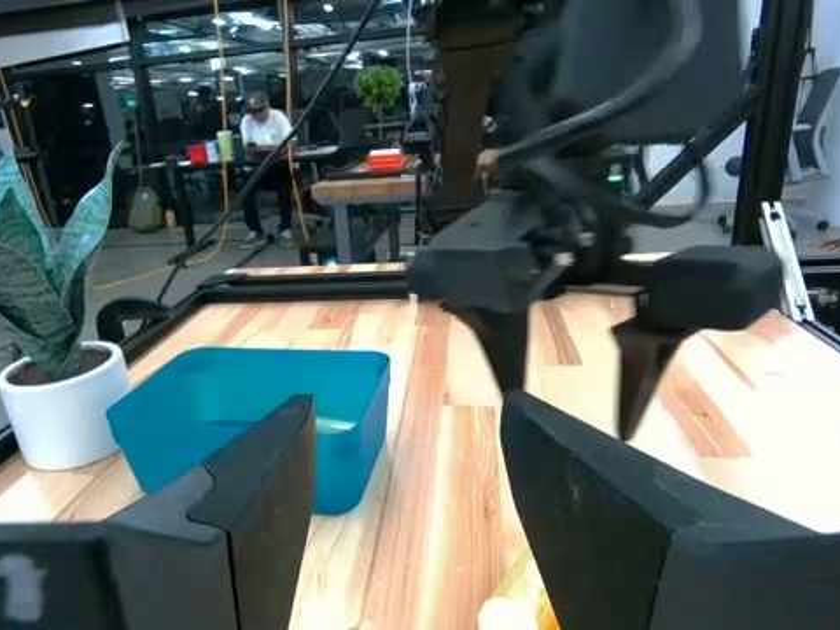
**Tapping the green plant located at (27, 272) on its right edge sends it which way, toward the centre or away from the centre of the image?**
away from the centre

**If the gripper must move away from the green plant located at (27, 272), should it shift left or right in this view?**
right

